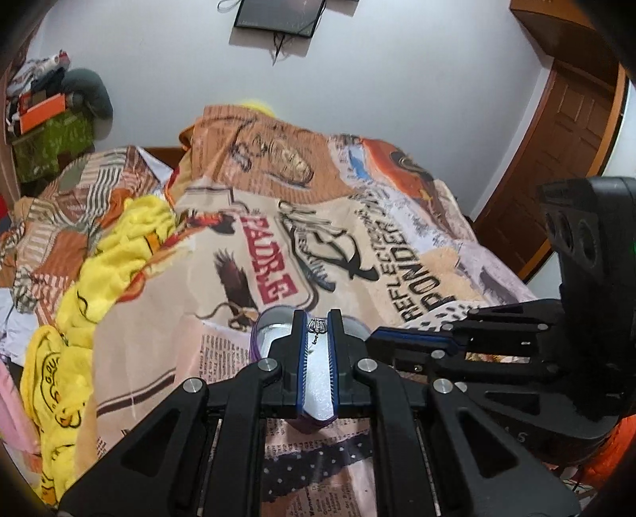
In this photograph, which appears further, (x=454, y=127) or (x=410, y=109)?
(x=454, y=127)

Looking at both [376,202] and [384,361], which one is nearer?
[384,361]

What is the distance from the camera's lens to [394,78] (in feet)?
3.655

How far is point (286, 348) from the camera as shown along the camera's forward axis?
0.091 m

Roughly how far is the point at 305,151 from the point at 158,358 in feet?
1.983

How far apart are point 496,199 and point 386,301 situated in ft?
7.259

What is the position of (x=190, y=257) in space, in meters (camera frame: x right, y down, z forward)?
(-0.124, 0.001, 0.213)

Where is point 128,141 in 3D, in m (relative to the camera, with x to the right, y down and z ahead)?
(-1.149, -0.696, 1.020)

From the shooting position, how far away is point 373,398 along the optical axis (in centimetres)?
6.5

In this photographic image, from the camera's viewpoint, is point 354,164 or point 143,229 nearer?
point 143,229

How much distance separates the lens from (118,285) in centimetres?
23.6

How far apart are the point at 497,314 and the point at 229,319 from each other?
204 millimetres

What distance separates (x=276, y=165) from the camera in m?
0.502

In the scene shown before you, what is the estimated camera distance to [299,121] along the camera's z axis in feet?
4.115

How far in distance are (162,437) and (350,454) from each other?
153mm

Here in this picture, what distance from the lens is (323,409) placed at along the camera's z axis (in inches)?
5.43

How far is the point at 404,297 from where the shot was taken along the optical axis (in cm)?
27.8
